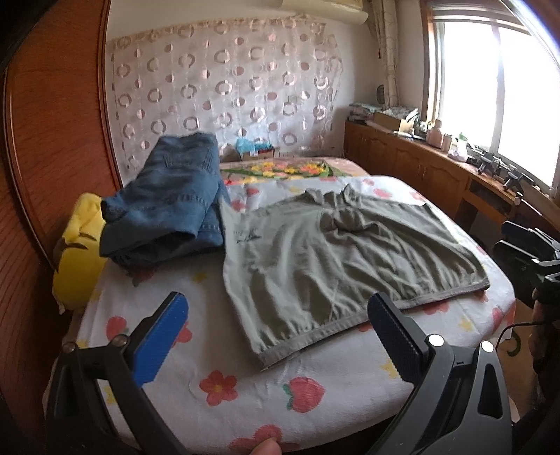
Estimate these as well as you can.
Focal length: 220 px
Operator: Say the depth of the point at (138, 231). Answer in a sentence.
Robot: It's roughly 8 in from the lens.
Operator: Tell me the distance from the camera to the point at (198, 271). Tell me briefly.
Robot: Somewhere near 10 in.
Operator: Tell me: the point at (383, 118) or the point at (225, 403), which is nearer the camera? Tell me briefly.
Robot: Looks like the point at (225, 403).
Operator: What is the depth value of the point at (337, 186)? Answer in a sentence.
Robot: I'd say 19 in.
